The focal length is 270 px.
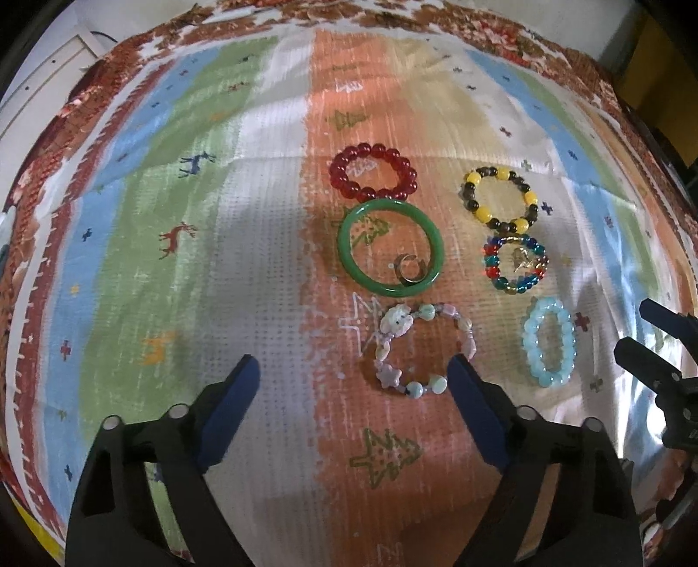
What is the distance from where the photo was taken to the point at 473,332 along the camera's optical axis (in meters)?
0.163

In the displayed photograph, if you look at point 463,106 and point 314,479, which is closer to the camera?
point 314,479

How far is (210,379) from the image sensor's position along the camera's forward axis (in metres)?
0.134

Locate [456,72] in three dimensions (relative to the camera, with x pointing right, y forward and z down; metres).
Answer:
(0.164, 0.300, -0.342)

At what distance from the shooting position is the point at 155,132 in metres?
0.213

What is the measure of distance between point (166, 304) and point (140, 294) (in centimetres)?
3.0

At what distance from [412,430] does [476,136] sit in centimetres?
28.2

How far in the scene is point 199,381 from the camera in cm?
13.2

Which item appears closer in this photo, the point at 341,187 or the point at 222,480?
the point at 222,480

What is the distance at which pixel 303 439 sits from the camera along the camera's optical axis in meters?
0.128

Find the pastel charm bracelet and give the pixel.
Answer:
(421, 351)

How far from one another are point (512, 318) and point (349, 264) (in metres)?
0.123

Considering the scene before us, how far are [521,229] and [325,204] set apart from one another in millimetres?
166

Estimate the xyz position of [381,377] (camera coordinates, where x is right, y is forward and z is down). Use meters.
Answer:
(0.016, 0.147, 0.051)

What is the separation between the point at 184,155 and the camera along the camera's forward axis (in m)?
0.197

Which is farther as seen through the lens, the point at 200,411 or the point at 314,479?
the point at 314,479

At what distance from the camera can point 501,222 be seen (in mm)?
197

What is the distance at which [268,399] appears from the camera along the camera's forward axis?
0.134 m
